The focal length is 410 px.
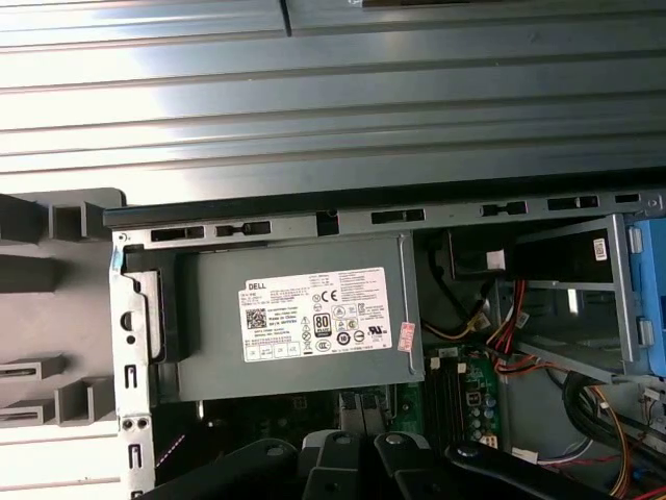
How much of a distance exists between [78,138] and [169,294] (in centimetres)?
26.4

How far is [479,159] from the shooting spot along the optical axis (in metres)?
0.38

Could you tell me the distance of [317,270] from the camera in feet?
0.71

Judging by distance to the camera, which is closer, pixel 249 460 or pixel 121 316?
pixel 249 460

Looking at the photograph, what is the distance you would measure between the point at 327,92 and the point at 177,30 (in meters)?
0.15

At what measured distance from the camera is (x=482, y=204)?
20.9 centimetres

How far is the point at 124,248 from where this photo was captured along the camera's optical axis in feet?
0.67

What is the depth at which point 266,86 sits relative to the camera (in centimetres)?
38.2

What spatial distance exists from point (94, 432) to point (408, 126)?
39.8 cm

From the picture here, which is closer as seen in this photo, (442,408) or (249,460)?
(249,460)

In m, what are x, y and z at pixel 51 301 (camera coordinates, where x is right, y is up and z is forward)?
(-0.251, -0.041, 0.363)

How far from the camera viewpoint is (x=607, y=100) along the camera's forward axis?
0.39 meters

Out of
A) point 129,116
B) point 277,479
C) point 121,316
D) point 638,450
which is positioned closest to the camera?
point 277,479

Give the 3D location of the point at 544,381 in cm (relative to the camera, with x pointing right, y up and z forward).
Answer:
(18.9, -11.3, 36.5)

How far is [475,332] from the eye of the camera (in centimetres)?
34.9

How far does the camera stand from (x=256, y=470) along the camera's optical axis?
0.10 m

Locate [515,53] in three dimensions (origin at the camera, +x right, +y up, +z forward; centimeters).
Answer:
(17.4, 19.2, 38.7)

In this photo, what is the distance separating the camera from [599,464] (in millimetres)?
357

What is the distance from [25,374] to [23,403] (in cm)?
2.9

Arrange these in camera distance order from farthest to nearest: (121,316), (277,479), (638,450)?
(638,450) → (121,316) → (277,479)

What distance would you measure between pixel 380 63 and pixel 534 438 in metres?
0.37

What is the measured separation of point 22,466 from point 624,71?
2.173 ft

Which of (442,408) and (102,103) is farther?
(102,103)
